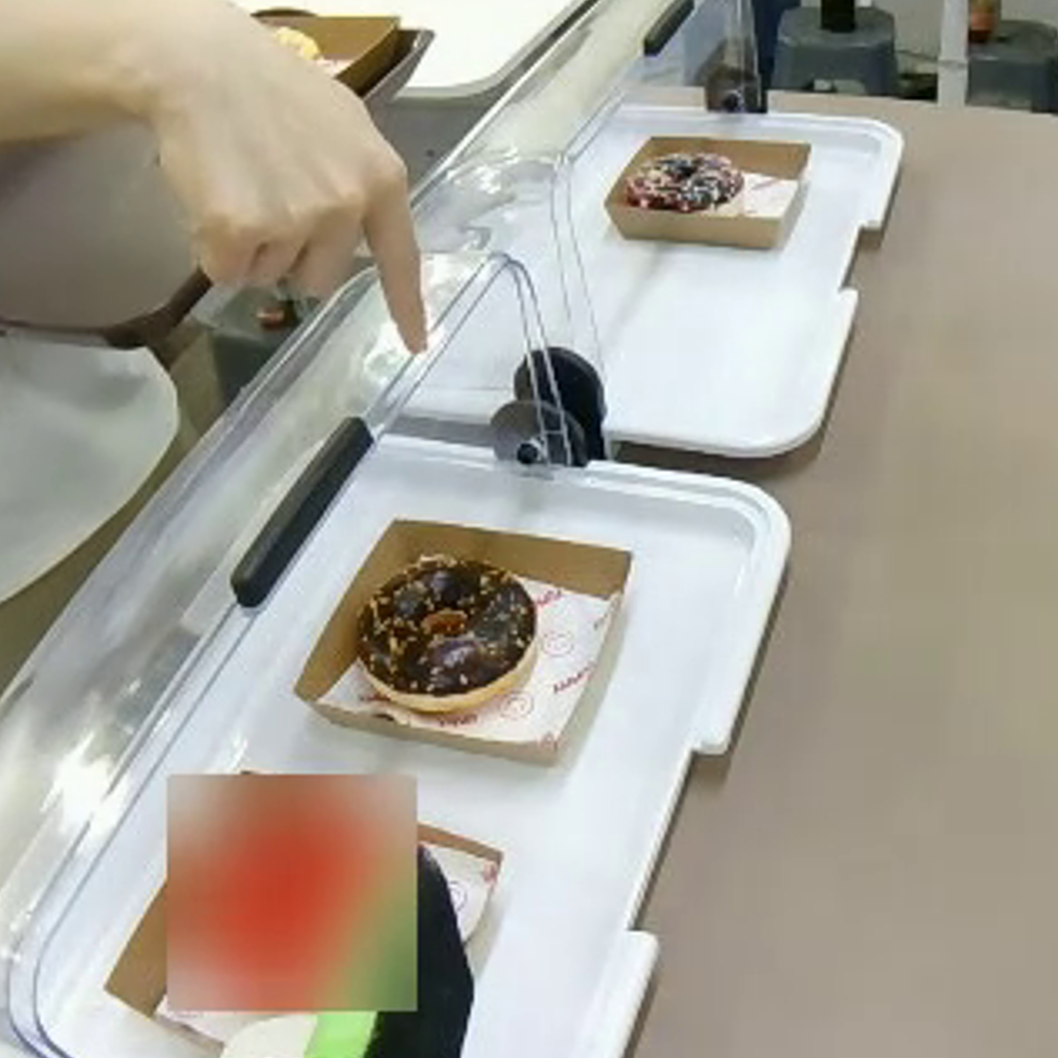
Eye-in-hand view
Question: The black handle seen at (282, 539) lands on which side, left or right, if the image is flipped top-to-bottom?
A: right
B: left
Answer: B

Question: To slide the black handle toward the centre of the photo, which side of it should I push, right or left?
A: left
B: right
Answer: A

